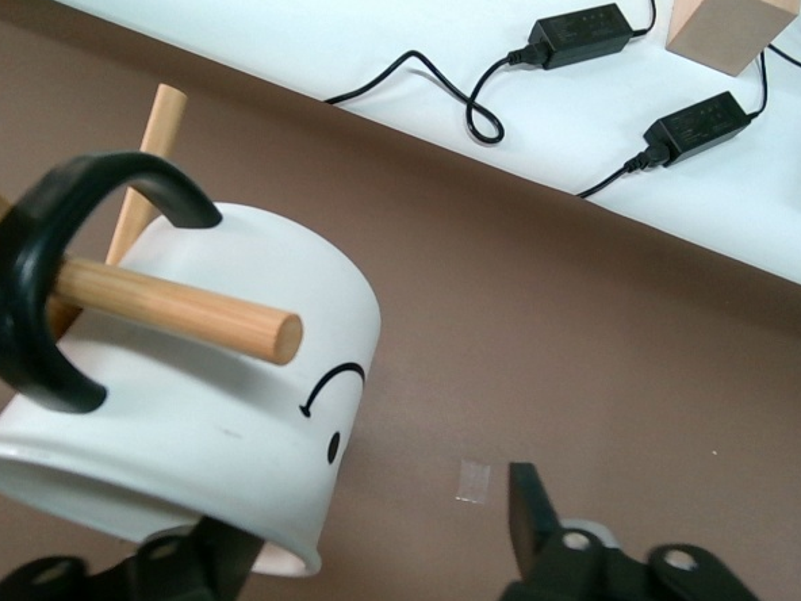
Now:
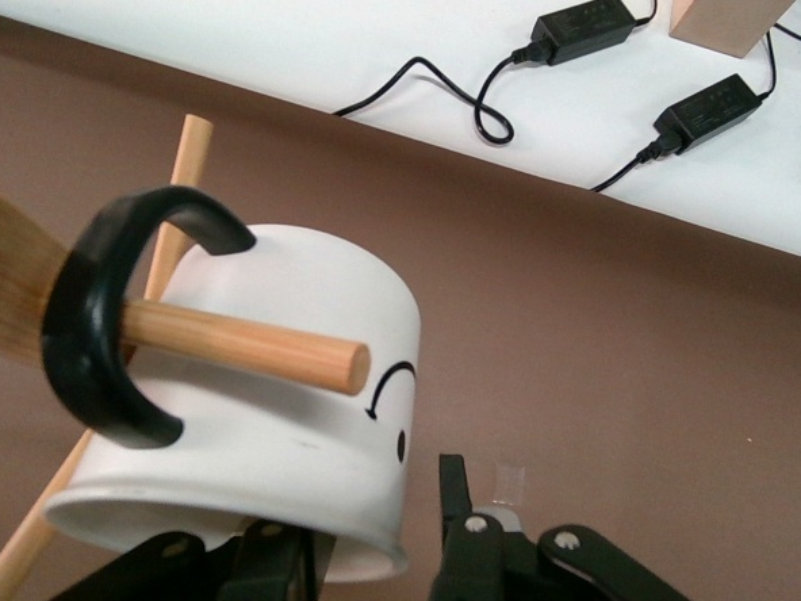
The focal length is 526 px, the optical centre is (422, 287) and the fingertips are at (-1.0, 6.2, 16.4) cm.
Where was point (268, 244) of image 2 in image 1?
[234, 223]
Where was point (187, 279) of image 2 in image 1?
[147, 248]
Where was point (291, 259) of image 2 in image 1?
[254, 239]
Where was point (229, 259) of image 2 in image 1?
[193, 233]
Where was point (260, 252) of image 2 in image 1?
[225, 230]
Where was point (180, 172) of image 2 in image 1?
[149, 141]
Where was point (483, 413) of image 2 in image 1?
[453, 409]
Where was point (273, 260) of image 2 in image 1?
[237, 238]
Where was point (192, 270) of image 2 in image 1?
[154, 240]
